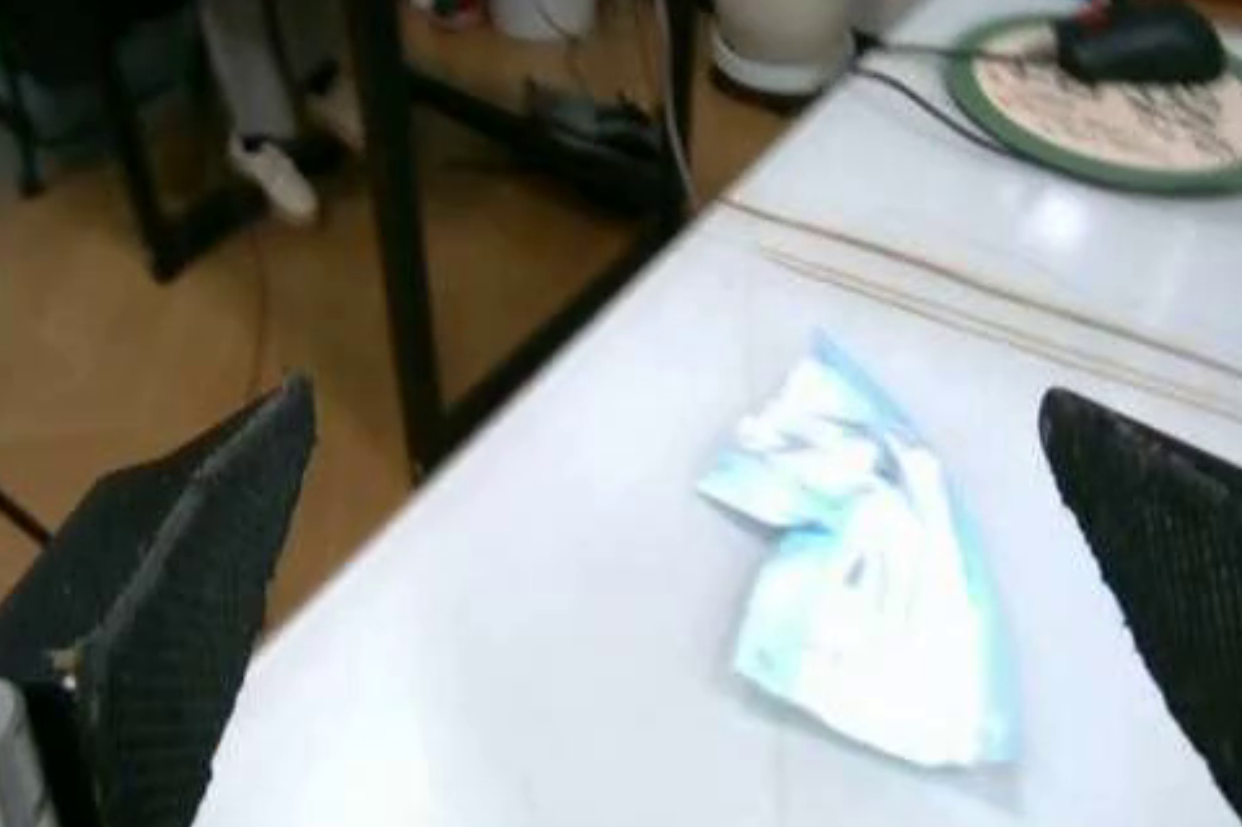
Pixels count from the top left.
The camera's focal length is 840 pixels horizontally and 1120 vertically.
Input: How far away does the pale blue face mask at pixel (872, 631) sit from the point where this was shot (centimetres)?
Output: 30 centimetres
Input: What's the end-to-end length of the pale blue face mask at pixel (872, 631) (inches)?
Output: 6 inches
